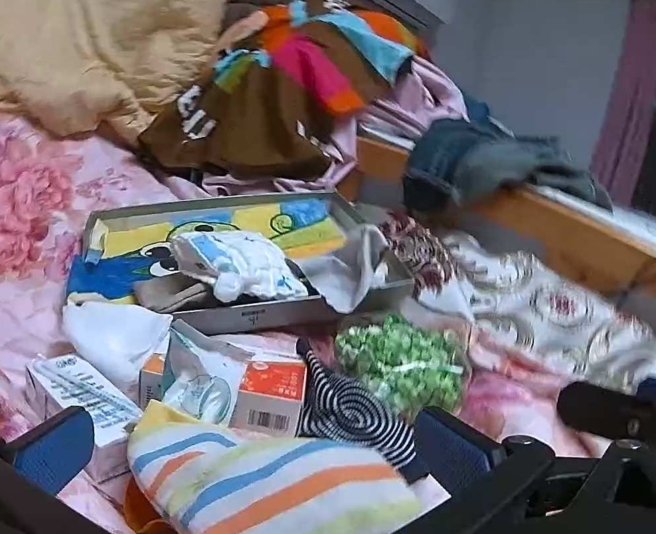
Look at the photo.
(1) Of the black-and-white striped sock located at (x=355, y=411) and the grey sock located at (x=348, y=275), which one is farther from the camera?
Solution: the grey sock
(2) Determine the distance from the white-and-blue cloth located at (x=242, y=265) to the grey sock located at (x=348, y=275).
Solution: about 11.1 centimetres
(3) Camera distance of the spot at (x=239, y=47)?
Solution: about 85.7 centimetres
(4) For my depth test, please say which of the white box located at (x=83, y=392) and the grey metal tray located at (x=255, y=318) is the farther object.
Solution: the grey metal tray
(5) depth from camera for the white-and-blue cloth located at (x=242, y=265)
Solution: about 47.6 centimetres
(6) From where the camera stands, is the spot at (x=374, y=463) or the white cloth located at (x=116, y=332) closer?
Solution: the spot at (x=374, y=463)
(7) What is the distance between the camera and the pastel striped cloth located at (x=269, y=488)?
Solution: about 21.1 centimetres
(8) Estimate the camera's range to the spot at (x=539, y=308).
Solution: about 56.0 centimetres
